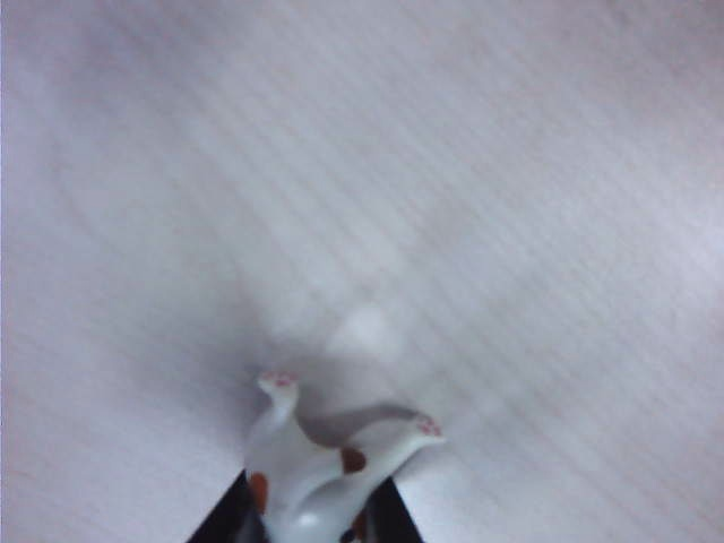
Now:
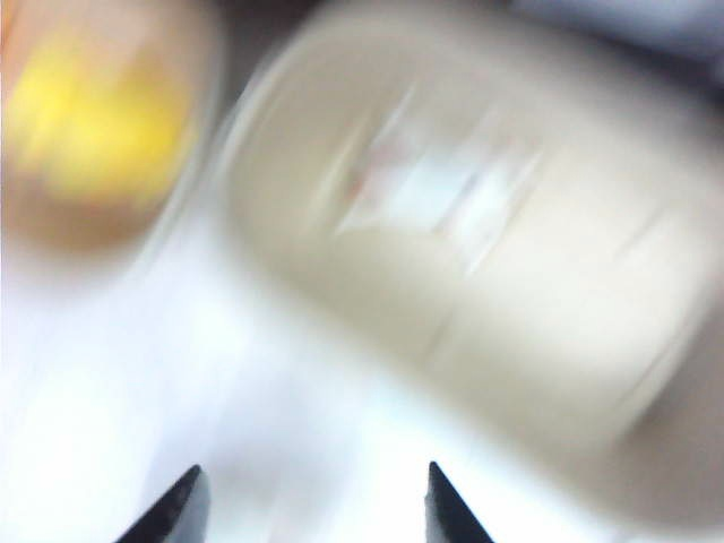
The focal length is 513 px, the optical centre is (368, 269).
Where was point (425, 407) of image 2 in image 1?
out of view
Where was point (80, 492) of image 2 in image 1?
out of view
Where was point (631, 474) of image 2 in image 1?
out of view
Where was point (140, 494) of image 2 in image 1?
out of view
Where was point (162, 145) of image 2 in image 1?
out of view
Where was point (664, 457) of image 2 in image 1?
out of view
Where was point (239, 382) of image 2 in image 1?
out of view
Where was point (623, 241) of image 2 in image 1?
out of view
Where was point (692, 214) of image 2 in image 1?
out of view
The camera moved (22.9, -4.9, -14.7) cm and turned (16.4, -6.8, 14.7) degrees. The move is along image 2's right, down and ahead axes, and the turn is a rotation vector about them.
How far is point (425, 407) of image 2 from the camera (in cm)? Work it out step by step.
In image 1: out of view, so can't triangulate
Depth by eye: about 20.1 cm
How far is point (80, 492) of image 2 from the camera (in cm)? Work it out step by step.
In image 1: out of view, so can't triangulate
Depth by eye: about 22.4 cm
